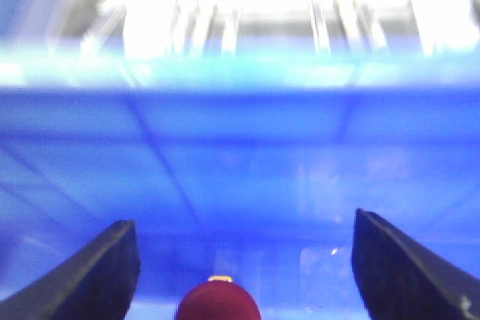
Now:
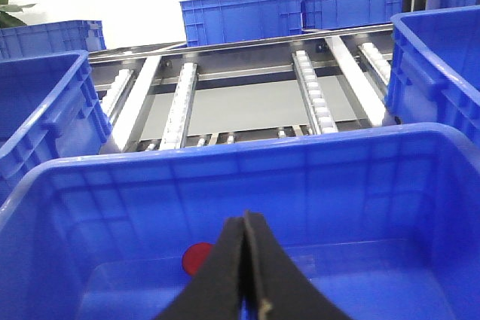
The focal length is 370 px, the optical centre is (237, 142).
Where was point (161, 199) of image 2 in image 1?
[123, 169]
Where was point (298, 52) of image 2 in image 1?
out of view
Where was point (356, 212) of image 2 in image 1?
out of view
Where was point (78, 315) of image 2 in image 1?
out of view
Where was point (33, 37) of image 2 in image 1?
out of view
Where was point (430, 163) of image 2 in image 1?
out of view
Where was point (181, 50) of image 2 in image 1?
out of view
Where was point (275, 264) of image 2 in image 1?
on the gripper
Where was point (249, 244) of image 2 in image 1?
on the gripper
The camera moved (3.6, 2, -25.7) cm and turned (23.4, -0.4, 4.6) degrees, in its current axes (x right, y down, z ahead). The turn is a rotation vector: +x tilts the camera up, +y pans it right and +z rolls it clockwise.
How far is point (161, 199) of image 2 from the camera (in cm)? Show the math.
Same point in image 1: (123, 169)
Lens distortion: small
Without the rotation = (123, 169) rotated by (-23.4, 0.4, -4.6) degrees = (121, 346)
Parallax in y = 346 - 199 = 147 px
Pixels from centre = 346 - 142 = 204 px
Depth = (focal length · move down - pixels from centre · move ahead) / parallax = (370 · 2 - 204 · (-25.7)) / 147 = (740 - (-5242.8)) / 147 = 5982.8 / 147 = 40.7 cm
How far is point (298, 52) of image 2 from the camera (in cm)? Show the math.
Same point in image 1: out of view, so can't triangulate
Depth by eye ≈ 100.6 cm
